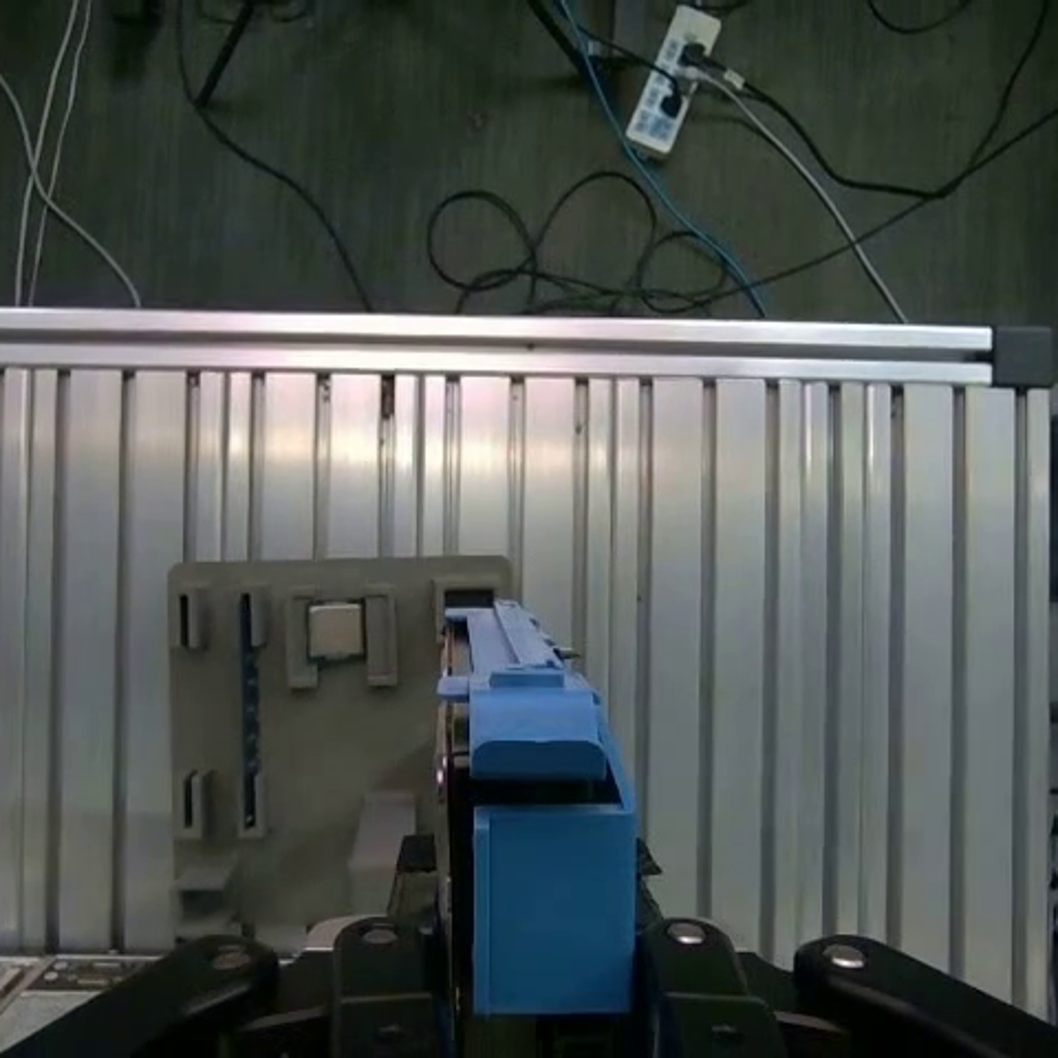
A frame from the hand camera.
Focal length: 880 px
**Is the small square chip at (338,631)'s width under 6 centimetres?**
Yes.

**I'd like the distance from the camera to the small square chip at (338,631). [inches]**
20.5 inches.

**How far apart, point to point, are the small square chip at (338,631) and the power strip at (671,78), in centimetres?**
122.9 centimetres.

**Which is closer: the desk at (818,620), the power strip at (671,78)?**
The desk.

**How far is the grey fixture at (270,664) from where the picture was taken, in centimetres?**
52.3 centimetres.

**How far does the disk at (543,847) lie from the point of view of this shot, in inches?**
4.4 inches.

